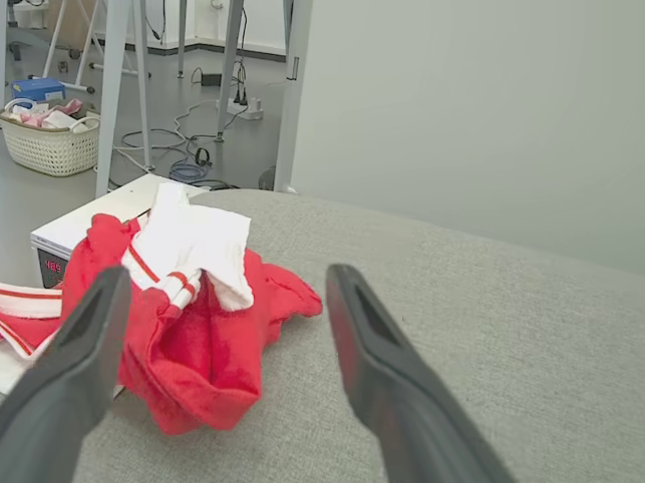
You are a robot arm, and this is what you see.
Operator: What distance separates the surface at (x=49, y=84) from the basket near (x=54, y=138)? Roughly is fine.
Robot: about 34 cm
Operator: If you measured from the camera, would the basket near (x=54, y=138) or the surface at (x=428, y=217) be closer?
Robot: the surface at (x=428, y=217)
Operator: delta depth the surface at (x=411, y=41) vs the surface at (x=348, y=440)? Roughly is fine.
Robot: about 41 cm
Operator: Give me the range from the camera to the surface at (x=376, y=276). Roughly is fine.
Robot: about 41 cm
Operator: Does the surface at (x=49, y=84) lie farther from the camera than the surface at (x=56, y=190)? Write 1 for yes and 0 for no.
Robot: 1
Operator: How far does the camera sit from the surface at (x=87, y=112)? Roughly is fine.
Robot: about 137 cm
